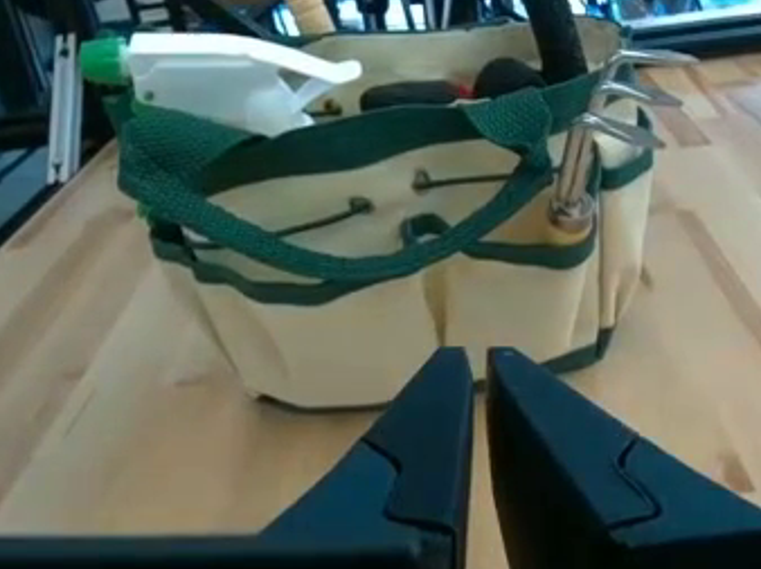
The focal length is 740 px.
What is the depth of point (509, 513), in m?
0.091
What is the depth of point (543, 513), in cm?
7.8
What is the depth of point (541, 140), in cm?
23.4
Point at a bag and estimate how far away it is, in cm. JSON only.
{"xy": [356, 246], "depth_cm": 25.0}
